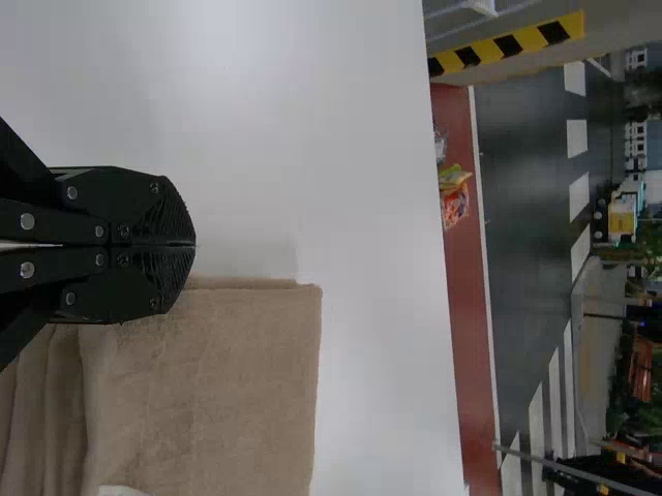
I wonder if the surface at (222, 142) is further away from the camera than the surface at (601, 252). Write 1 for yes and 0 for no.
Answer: 0
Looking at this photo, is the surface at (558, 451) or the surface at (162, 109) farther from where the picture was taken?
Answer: The surface at (558, 451).
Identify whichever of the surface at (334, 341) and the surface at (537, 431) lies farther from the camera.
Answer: The surface at (537, 431).
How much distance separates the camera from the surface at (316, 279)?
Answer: 39 cm.
